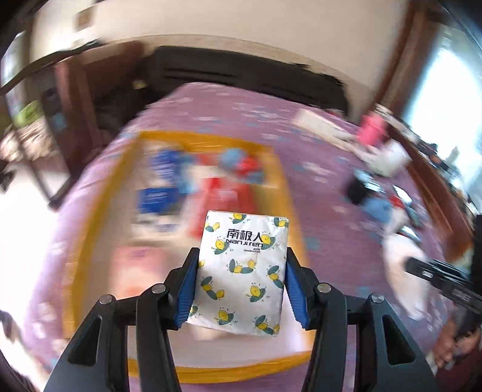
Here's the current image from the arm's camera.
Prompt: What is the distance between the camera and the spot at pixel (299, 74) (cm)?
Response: 128.6 cm from the camera.

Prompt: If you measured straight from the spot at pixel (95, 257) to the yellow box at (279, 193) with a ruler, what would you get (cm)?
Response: roughly 24.5 cm

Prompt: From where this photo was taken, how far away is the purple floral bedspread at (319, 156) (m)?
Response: The purple floral bedspread at (319, 156) sits about 0.420 m away.

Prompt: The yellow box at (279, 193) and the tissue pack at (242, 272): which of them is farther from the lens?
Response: I think the yellow box.

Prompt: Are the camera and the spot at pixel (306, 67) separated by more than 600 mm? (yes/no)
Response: Yes.

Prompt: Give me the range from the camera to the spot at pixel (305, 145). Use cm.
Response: Its depth is about 43.9 cm.

